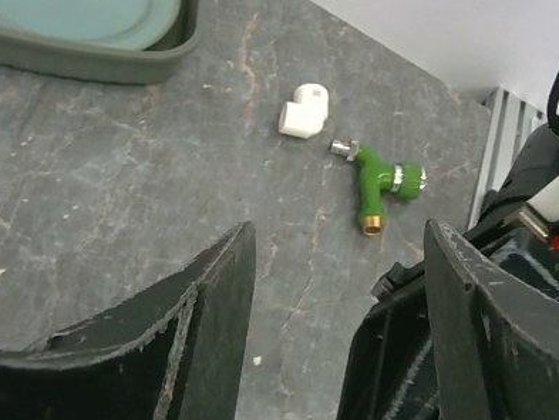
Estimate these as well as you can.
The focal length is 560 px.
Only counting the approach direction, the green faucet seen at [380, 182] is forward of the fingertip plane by 27.2 centimeters.
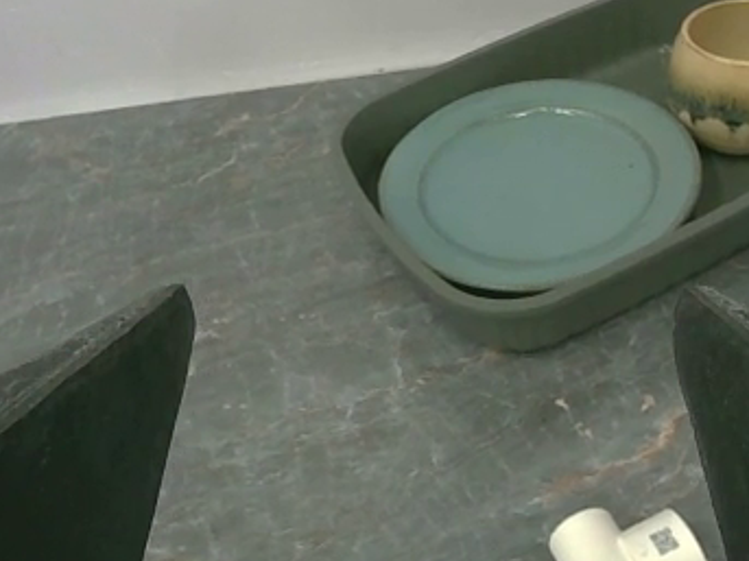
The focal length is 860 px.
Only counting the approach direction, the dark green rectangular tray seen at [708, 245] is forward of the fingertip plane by 22.1 centimeters.
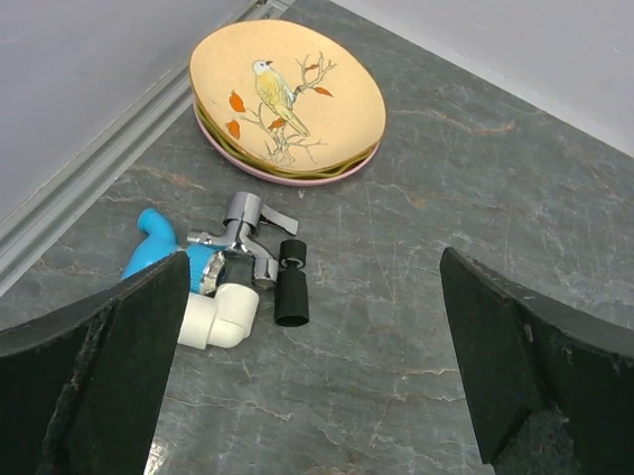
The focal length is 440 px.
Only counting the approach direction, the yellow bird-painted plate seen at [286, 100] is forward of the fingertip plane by 29.2 centimeters.
